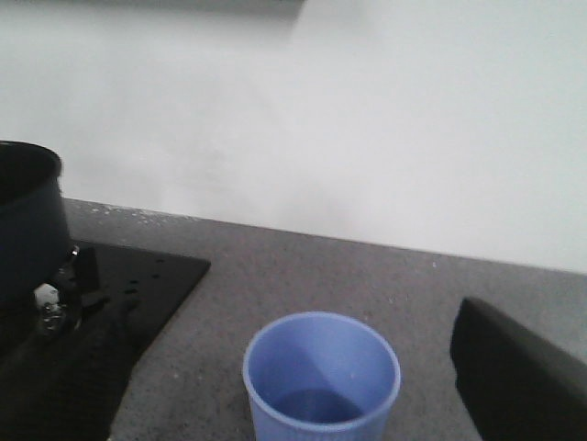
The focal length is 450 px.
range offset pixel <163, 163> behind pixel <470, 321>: 490 millimetres.
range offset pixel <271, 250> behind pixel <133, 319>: 445 millimetres.
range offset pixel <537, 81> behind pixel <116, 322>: 349 millimetres.
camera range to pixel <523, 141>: 477 millimetres.
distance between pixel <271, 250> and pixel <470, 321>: 452 millimetres.
